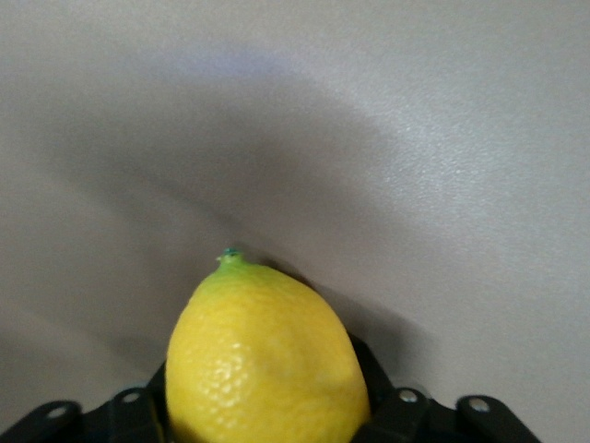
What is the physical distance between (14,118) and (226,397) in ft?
0.423

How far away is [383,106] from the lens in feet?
0.400

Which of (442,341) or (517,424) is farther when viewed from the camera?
(442,341)

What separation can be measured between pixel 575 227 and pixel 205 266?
136 mm

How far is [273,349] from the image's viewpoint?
9.7cm

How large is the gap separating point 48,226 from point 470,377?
0.583ft

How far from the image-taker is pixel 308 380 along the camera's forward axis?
96 mm

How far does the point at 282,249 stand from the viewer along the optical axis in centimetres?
13.5

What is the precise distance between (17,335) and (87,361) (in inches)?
1.27

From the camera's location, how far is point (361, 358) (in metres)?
0.139

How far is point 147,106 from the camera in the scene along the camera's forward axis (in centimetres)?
12.8

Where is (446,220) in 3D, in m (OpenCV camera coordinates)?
(0.054, -0.001, 0.128)

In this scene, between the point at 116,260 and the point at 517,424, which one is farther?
the point at 116,260

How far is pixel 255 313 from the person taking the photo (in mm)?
102

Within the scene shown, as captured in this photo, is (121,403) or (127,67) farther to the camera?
(127,67)

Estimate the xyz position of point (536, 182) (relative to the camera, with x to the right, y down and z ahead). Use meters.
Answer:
(0.083, -0.014, 0.123)

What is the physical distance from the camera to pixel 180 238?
137 millimetres

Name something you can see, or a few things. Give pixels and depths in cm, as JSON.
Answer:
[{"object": "tabletop", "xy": [415, 138], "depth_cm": 12.3}, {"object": "lemon", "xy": [266, 360], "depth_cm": 9.5}]
